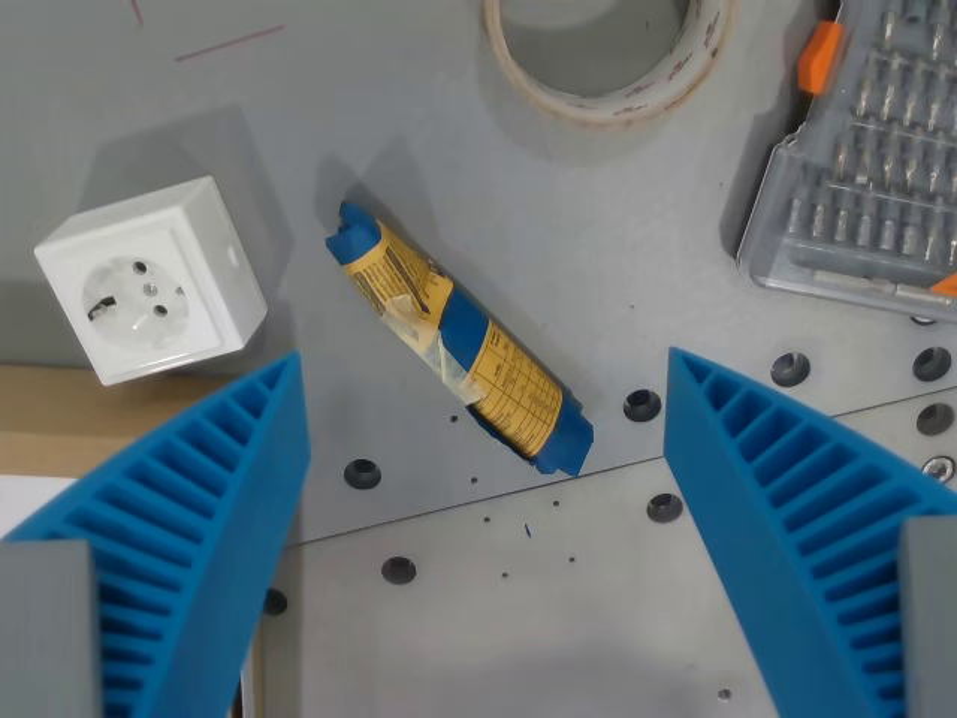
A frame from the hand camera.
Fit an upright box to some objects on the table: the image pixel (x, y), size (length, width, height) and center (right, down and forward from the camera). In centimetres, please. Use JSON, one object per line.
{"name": "white power socket", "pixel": [162, 280], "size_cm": [6.5, 6.3, 4.9], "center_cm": [-13.0, -3.4, 37.1]}
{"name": "blue and yellow wrapper", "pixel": [516, 401], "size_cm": [14.8, 3.1, 3.7], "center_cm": [-0.7, -0.8, 39.3]}

